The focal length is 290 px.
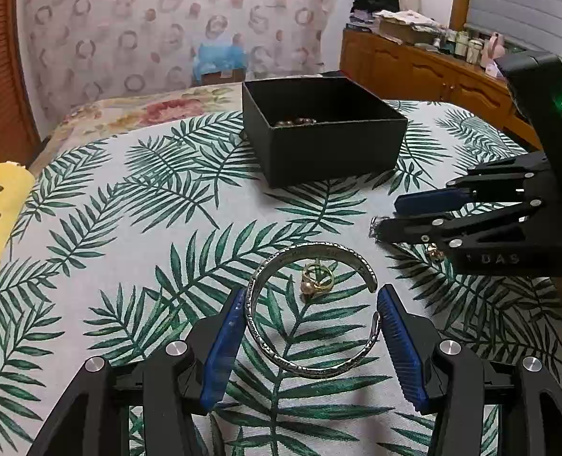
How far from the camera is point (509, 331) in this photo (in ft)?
0.467

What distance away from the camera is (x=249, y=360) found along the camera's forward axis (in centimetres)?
14.3

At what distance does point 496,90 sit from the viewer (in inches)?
38.55

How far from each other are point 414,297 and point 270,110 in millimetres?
250

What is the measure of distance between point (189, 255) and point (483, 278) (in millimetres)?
212

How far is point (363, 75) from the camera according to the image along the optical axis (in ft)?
6.136

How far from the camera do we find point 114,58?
4.977 ft

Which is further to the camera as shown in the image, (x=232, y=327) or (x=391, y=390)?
(x=391, y=390)

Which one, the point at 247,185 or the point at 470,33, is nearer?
the point at 247,185

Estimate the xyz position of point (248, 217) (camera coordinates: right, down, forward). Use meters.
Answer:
(-0.025, -0.008, 0.221)

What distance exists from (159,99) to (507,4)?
6.781 ft

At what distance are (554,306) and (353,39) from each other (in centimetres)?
228.7

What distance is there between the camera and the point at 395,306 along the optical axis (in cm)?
9.8

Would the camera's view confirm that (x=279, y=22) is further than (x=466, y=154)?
Yes

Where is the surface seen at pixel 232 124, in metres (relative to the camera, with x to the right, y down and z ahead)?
(-0.060, -0.123, 0.332)

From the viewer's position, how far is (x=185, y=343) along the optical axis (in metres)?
0.079

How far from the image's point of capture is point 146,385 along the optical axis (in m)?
0.062

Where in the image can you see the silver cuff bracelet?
[309,313]
